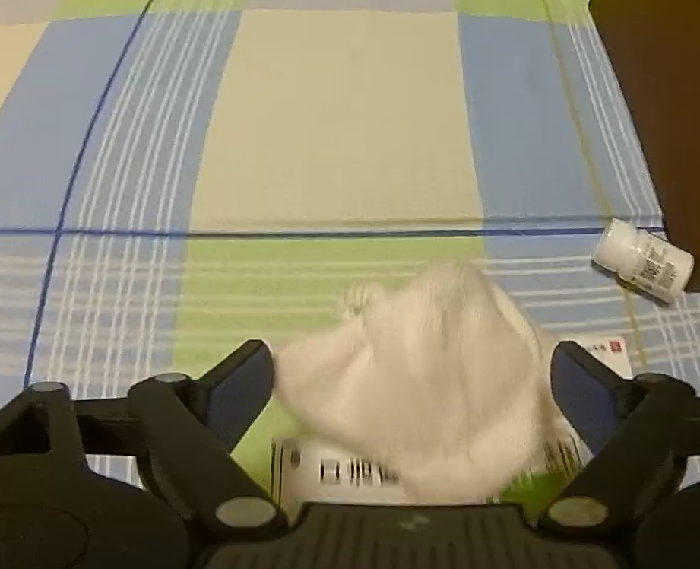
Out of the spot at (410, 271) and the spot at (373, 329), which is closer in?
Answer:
spot at (373, 329)
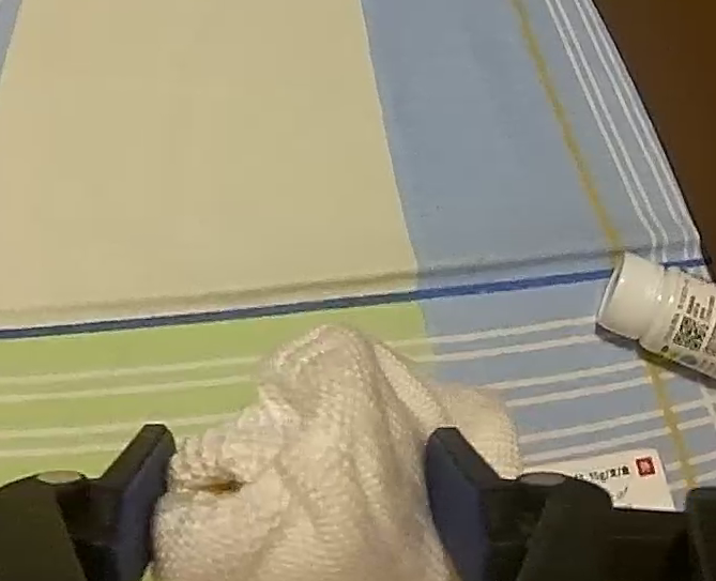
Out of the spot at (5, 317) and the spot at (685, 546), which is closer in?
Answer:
spot at (685, 546)
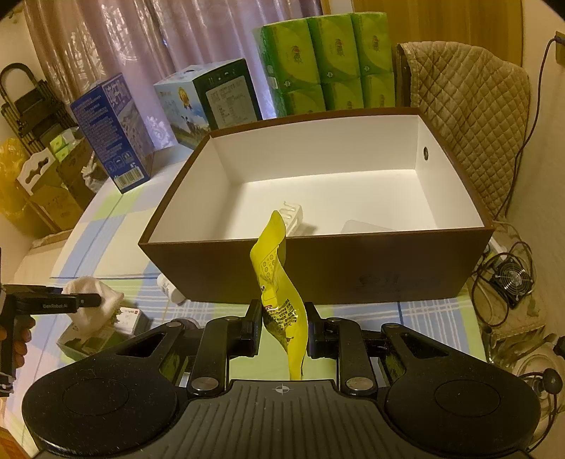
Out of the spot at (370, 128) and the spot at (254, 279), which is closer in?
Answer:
spot at (254, 279)
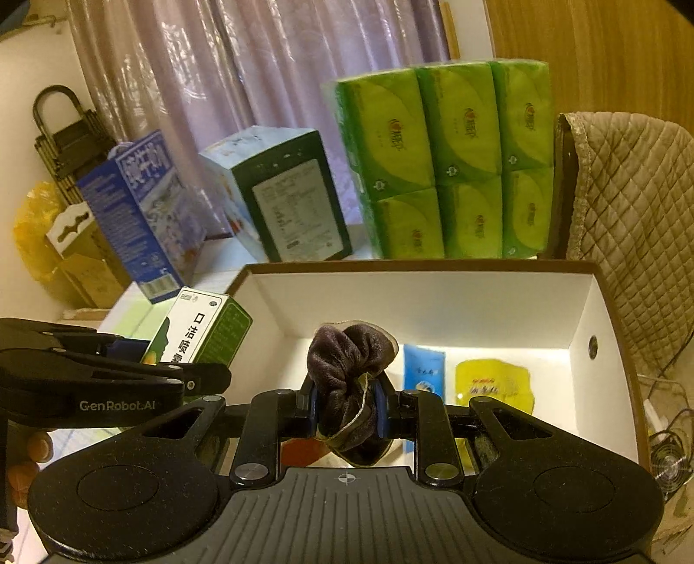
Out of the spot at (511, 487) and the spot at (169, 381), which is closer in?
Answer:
spot at (511, 487)
